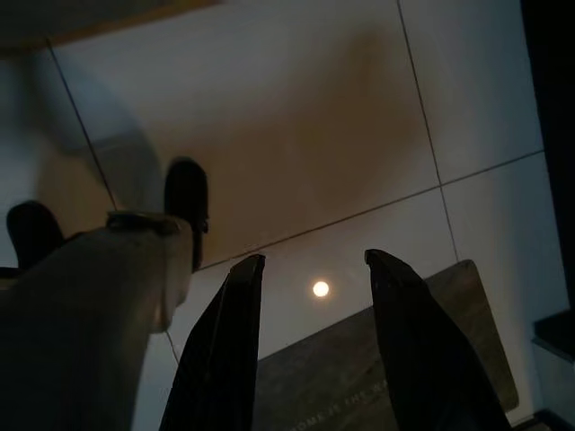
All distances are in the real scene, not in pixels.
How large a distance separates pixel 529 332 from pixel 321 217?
545mm

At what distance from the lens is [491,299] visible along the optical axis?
752 millimetres

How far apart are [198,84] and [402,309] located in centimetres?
57.5

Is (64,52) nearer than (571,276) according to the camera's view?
Yes

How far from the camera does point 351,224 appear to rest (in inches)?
26.52

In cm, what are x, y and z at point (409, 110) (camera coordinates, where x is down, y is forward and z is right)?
(-17.7, 66.5, 22.3)

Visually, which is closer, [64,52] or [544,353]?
[64,52]

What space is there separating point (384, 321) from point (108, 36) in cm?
61.7

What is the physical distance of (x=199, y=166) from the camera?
60.5cm

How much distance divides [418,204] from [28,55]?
0.682 meters

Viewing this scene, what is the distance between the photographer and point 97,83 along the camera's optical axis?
555 mm

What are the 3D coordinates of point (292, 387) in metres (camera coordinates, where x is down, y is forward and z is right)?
(0.344, 0.691, 0.010)

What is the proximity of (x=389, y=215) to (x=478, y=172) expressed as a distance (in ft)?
0.659

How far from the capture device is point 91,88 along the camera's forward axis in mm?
554

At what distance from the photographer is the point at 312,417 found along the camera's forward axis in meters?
0.705

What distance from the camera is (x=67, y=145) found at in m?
0.558

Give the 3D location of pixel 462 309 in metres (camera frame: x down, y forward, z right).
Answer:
(0.209, 0.739, 0.358)

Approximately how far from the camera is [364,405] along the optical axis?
0.721 m

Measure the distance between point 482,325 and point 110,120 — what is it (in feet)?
2.636

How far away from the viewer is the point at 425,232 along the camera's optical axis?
70.5 cm
